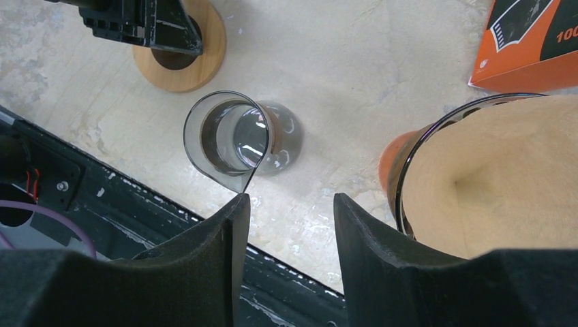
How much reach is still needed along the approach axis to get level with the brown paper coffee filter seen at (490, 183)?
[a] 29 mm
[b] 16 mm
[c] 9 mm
[a]
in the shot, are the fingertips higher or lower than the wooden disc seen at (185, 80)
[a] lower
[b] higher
[a]
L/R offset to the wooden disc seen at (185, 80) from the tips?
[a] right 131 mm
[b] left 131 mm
[b]
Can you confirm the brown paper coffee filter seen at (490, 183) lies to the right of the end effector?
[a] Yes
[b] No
[a]
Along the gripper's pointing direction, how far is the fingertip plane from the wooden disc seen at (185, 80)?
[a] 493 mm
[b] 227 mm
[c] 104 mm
[b]
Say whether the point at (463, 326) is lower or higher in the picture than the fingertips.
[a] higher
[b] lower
[b]
